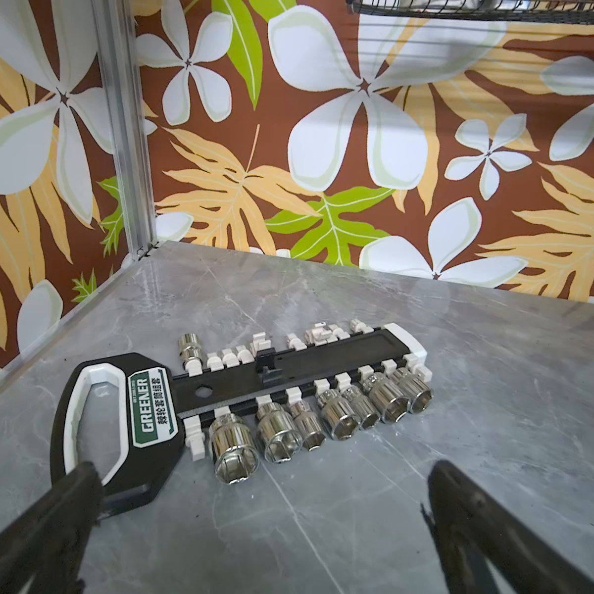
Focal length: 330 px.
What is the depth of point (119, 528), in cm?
20.1
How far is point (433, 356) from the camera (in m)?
0.343
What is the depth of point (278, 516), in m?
0.210
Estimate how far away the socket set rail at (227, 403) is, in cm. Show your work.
Physical span ≈ 31.7 cm
Edge pixels: (51, 450), (426, 351)
Apparent span = √((426 − 51)² + (450 − 351)²) = 388 px
Depth = focal length × physical span / apparent span = 330 × 31.7 / 388 = 27.0 cm
